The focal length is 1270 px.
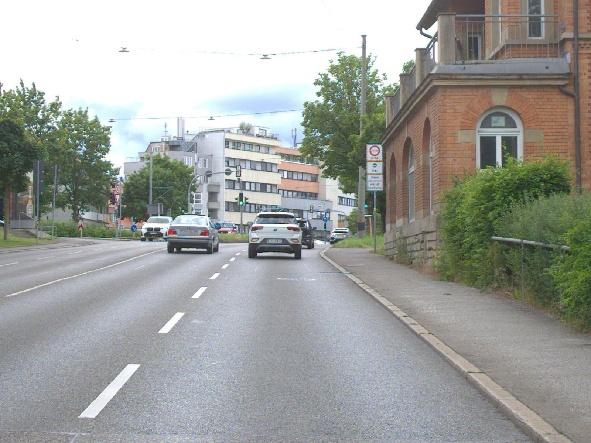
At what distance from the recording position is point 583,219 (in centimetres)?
1633

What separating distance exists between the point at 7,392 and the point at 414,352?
5.04m

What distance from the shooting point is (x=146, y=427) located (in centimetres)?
877

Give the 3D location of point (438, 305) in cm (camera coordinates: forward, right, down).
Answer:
(1958, 221, 128)

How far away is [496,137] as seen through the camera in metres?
28.7

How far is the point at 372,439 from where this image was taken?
336 inches

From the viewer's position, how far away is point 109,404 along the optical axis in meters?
9.77

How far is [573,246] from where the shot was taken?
649 inches

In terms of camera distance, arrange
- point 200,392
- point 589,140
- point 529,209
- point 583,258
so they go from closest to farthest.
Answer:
point 200,392 → point 583,258 → point 529,209 → point 589,140

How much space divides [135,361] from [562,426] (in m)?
4.94

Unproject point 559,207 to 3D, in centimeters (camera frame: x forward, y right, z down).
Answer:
(1819, 380, -20)

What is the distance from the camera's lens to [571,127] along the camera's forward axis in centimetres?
2860

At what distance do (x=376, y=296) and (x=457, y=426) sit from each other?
13.3 metres

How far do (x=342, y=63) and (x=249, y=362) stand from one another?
6533 centimetres

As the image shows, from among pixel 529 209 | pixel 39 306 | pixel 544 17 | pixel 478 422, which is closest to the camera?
pixel 478 422

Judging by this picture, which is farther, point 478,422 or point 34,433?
point 478,422

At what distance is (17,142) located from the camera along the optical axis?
64168mm

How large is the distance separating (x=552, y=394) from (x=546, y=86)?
19.1m

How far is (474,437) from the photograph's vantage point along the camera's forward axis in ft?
28.3

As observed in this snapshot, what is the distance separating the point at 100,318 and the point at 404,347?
479 centimetres

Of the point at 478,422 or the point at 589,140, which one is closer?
the point at 478,422

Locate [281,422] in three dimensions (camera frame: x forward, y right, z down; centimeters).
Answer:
(909, -10, 144)

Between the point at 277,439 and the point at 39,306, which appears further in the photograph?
the point at 39,306
